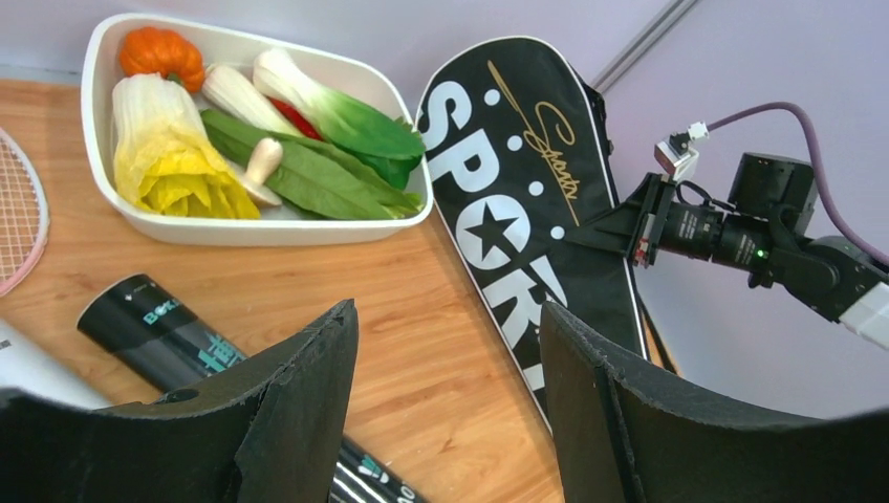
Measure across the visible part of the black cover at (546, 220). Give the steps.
Real size ≈ 20.7 cm
Edges: (455, 242), (614, 205)
Size in the image = √((614 - 455)² + (242 - 205)²) = 163 px
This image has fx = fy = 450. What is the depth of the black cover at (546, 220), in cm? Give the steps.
Depth = focal length · real size / size in the image = 450 · 20.7 / 163 = 57.1 cm
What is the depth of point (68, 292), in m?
0.40
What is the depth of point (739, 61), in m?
0.75
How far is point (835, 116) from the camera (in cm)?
66.3
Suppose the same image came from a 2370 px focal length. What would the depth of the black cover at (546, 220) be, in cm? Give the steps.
Depth = focal length · real size / size in the image = 2370 · 20.7 / 163 = 301.0 cm
